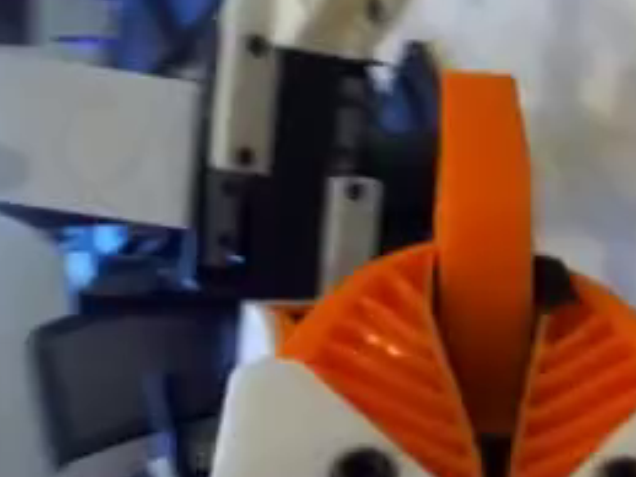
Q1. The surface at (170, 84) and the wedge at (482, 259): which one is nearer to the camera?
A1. wedge at (482, 259)

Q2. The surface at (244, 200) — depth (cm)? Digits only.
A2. 33.8

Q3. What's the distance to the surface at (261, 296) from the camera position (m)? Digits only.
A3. 0.349

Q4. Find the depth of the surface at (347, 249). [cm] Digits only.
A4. 34.6

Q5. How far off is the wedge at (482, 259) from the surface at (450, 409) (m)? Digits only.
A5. 0.034

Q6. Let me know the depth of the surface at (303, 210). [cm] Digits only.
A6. 34.3

